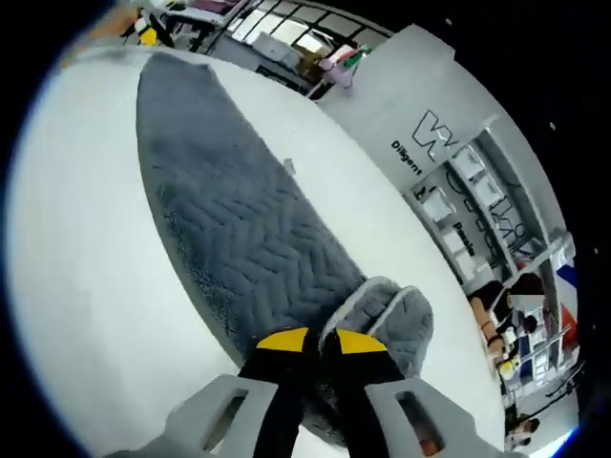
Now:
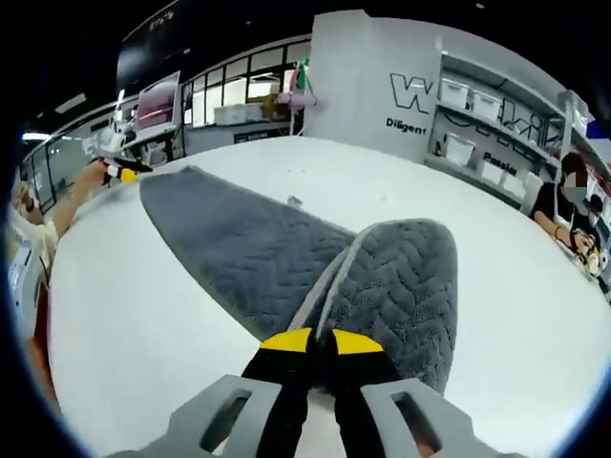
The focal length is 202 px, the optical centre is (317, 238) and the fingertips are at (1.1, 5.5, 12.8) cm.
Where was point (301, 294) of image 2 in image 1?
[269, 281]
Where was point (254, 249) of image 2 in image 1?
[228, 196]
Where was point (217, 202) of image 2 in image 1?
[213, 119]
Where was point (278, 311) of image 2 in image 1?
[239, 291]
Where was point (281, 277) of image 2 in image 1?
[251, 249]
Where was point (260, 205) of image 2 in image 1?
[254, 148]
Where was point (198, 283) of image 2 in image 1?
[148, 204]
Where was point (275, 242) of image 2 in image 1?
[255, 201]
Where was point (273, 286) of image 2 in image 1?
[239, 257]
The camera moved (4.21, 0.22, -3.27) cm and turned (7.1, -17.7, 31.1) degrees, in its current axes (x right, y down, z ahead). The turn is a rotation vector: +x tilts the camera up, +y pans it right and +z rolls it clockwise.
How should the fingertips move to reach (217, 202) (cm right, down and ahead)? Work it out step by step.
In image 1: (213, 119)
Lens distortion: too large to triangulate
Depth ≈ 29.1 cm
Right of the camera ≈ -15.9 cm
Down from the camera ≈ -5.7 cm
From the fingertips = (right, down, depth) - fingertips = (-15.9, -5.7, 29.1) - (1.1, 5.5, 12.8) = (-17.0, -11.2, 16.3) cm
Between the fingers? no
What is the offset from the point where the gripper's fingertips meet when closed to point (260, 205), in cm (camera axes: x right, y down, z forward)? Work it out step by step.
In image 1: (254, 148)
Lens distortion: too large to triangulate
Depth ≈ 29.3 cm
Right of the camera ≈ -8.6 cm
Down from the camera ≈ -4.9 cm
From the fingertips = (right, down, depth) - fingertips = (-8.6, -4.9, 29.3) - (1.1, 5.5, 12.8) = (-9.7, -10.4, 16.5) cm
Between the fingers? no
